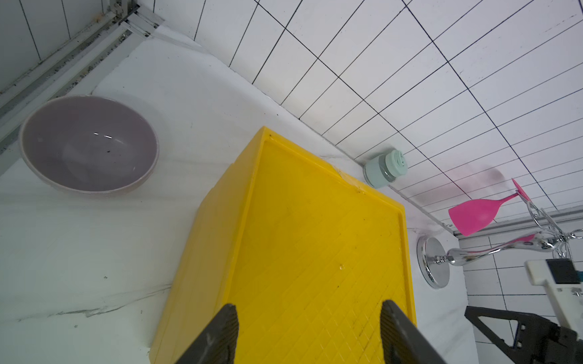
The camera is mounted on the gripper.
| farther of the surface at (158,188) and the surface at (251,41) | surface at (251,41) |
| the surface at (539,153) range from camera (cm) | 51.2 |
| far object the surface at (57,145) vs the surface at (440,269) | surface at (440,269) |
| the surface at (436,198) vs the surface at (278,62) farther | surface at (436,198) |
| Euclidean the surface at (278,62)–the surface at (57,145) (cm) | 36.9 |
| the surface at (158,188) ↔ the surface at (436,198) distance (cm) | 78.8 |
